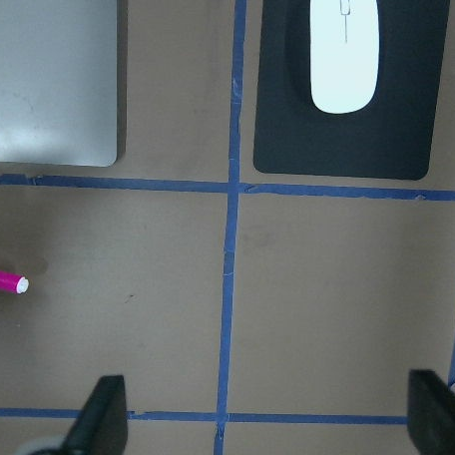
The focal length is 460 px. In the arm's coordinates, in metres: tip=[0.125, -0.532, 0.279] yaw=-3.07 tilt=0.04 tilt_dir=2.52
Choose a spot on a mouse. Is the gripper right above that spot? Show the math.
Mouse: at (343, 6)
Going straight down, the gripper lands at: (233, 235)
Gap right in the picture ≈ 0.094 m
Gap up in the picture ≈ 0.196 m
Picture right, in the arm's axes = (cos(yaw), sin(yaw)) = (cos(-3.07), sin(-3.07)) = (-0.997, -0.072)
Picture up, in the arm's axes = (-sin(yaw), cos(yaw)) = (0.072, -0.997)
Move = gap right × picture right + gap up × picture up = 0.094 × (-0.997, -0.072) + 0.196 × (0.072, -0.997) = (-0.080, -0.202) m
New position = tip + move = (0.125, -0.532) + (-0.080, -0.202) = (0.045, -0.734) m
Distance to move = √((-0.080)² + (-0.202)²) = 0.217 m
Lined up (within 0.02 m)? 0.217 ≥ 0.02, so no
